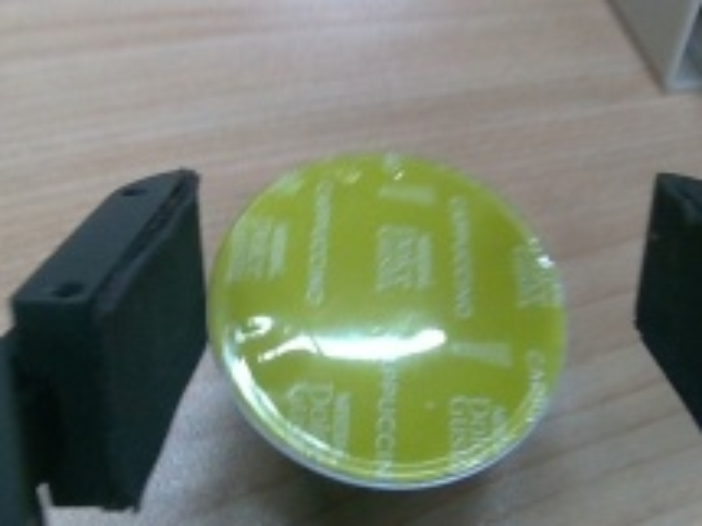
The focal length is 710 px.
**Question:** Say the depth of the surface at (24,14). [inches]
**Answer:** around 7.1 in

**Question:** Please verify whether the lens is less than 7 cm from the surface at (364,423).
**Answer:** no

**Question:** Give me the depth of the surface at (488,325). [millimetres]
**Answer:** around 103 mm

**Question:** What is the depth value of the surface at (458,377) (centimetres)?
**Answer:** around 9.9 cm

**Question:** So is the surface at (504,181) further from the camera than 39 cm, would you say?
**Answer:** no

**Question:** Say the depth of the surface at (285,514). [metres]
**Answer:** around 0.125 m

